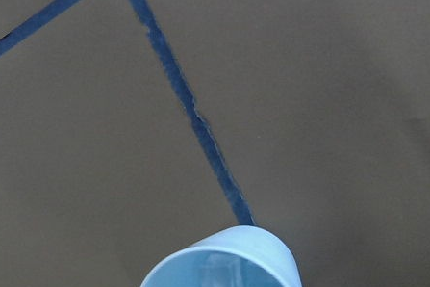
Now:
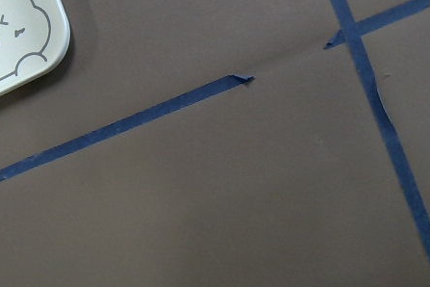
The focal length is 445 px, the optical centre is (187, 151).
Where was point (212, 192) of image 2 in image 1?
out of view
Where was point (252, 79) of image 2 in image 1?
out of view
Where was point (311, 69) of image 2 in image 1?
out of view
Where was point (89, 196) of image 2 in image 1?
out of view
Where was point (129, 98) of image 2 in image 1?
out of view
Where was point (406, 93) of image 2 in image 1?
out of view
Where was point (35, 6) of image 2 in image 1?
out of view
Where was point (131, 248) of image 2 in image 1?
out of view
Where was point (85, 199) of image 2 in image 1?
out of view
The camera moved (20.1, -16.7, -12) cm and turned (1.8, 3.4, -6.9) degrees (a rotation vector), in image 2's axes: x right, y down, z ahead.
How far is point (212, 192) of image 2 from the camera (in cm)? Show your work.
In image 1: out of view, so can't triangulate
Estimated depth ~ 33.5 cm
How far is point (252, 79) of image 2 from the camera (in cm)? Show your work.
In image 1: out of view, so can't triangulate
Estimated depth ~ 32.8 cm
